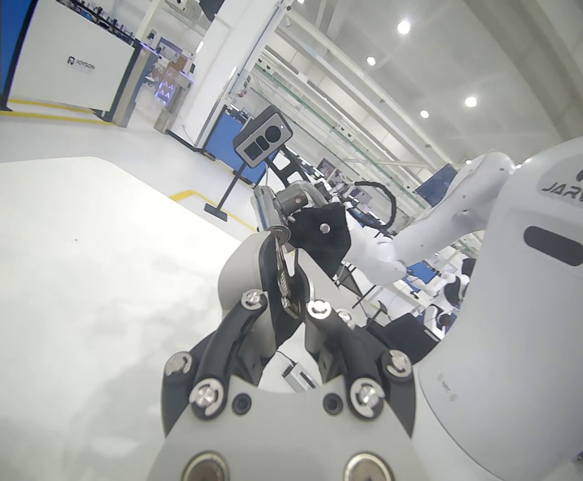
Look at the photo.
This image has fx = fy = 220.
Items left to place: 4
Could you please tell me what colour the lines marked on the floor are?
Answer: Yellow
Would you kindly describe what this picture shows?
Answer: A robot gripper is seen close up over a white surface, with white robot arms and equipment behind it in a bright, high-ceilinged industrial hall.
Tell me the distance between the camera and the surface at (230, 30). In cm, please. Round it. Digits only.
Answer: 339
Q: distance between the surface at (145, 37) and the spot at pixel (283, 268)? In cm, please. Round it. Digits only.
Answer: 566
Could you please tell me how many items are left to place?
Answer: 4 items
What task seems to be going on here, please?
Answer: Handling a small metallic object with a gripper
